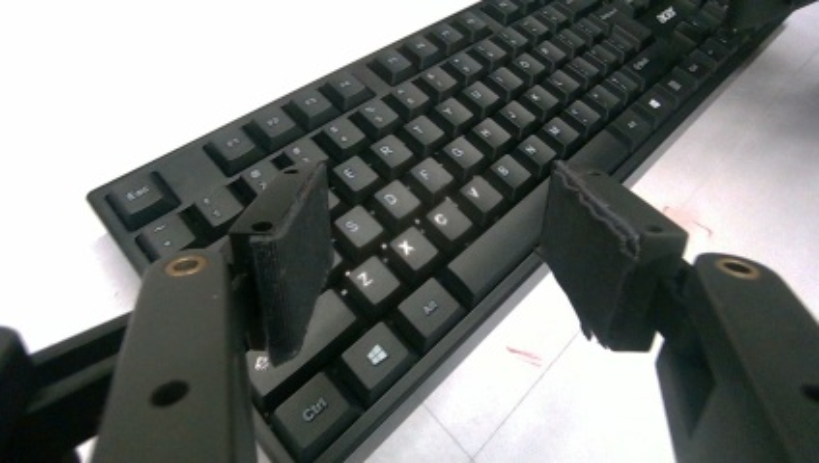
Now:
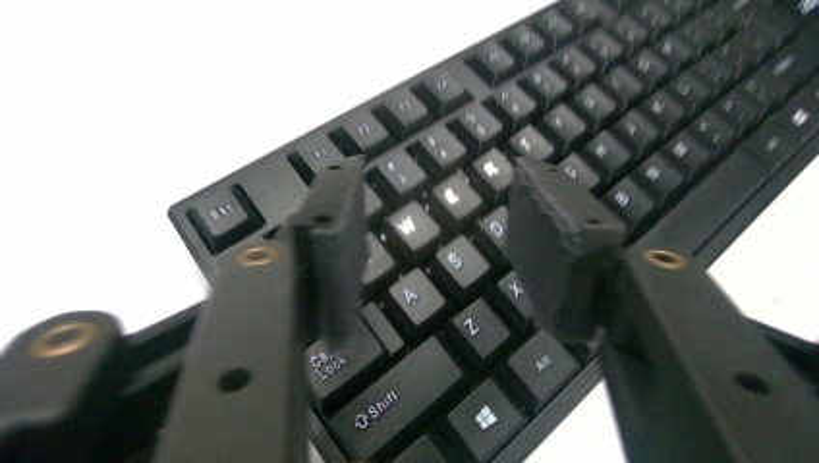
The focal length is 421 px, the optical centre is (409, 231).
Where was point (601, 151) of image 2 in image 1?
[486, 133]
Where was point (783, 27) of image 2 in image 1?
[643, 33]
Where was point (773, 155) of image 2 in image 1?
[634, 132]
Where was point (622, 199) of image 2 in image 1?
[503, 171]
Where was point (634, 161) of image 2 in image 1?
[516, 140]
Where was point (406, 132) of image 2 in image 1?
[312, 123]
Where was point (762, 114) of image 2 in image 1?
[624, 103]
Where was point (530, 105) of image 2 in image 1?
[424, 97]
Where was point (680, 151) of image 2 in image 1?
[554, 132]
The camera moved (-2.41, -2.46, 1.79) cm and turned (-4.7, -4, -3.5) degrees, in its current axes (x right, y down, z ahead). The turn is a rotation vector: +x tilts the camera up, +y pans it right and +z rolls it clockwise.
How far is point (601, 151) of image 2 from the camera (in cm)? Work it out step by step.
In image 1: (486, 133)
Lens distortion: small
With the camera's turn undone = (486, 133) rotated by (4.7, 4, 3.5) degrees = (526, 100)
Disparity in x = 526 − 601 = -75 px
Pixels from centre = 526 − 409 = 117 px
Depth = (focal length × move right − pixels from centre × move ahead) ÷ disparity = (421 × (-2.41) − 117 × 1.79) ÷ (-75) = (-1014.61 − 209.43) ÷ (-75) = -1224.04 ÷ (-75) = 16.3 cm
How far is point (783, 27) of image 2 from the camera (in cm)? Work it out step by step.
In image 1: (643, 33)
Lens distortion: small
With the camera's turn undone = (643, 33) rotated by (4.7, 4, 3.5) degrees = (709, -4)
Disparity in x = 709 − 783 = -74 px
Pixels from centre = 709 − 409 = 300 px
Depth = (focal length × move right − pixels from centre × move ahead) ÷ disparity = (421 × (-2.41) − 300 × 1.79) ÷ (-74) = (-1014.61 − 537) ÷ (-74) = -1551.61 ÷ (-74) = 21.0 cm
